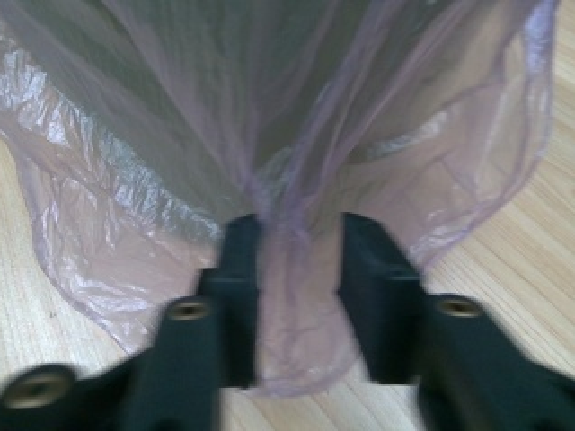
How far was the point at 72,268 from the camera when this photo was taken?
0.171m

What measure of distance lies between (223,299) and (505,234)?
0.579 ft

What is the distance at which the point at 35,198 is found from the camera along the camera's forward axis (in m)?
0.189

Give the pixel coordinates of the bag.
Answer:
(295, 297)

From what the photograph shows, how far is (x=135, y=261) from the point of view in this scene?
0.173 meters

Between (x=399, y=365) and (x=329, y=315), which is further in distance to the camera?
(x=329, y=315)

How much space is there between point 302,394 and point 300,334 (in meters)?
0.023

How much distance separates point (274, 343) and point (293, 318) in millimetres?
13

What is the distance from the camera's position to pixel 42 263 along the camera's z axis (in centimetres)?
17.2

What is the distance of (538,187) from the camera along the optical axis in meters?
0.219

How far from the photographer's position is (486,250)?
19.5 centimetres

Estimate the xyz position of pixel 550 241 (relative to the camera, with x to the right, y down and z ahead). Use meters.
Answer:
(0.130, 0.013, 0.200)

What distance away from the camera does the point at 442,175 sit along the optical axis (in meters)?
0.214

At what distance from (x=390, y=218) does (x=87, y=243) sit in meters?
0.147

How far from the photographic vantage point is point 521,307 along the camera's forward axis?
7.07 inches

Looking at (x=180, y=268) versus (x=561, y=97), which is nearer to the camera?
(x=180, y=268)

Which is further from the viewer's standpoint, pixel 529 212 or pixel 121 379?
pixel 529 212

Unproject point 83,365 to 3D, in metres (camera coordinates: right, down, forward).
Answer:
(-0.081, 0.060, 0.150)
